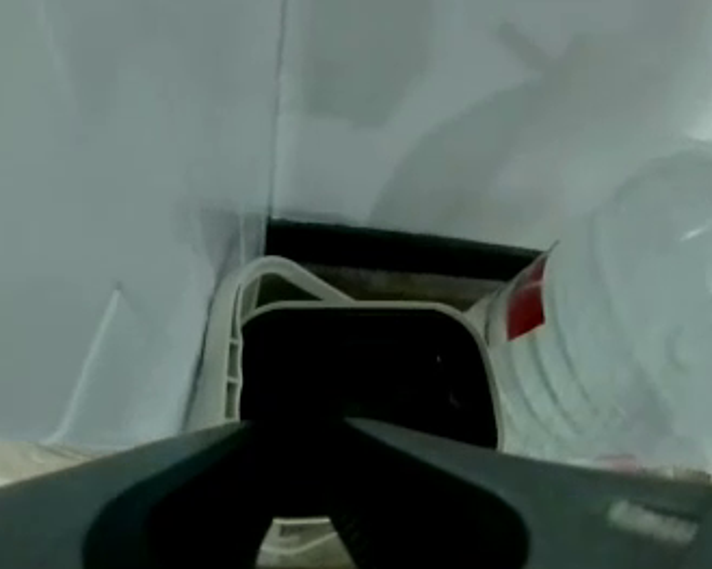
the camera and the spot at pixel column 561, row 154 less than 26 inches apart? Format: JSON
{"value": true}
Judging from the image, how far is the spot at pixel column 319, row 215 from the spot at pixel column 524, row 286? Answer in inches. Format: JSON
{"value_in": 10.4}
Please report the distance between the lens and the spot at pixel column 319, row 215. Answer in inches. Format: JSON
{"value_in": 17.0}
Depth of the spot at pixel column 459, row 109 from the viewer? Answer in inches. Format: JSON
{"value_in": 12.0}
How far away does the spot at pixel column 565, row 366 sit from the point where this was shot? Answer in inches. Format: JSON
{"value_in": 11.0}
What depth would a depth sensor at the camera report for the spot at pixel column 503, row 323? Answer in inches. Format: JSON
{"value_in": 14.2}
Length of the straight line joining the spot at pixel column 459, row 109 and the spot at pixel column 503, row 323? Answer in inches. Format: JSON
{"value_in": 9.1}
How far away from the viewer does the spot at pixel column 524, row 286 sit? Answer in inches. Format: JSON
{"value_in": 13.7}
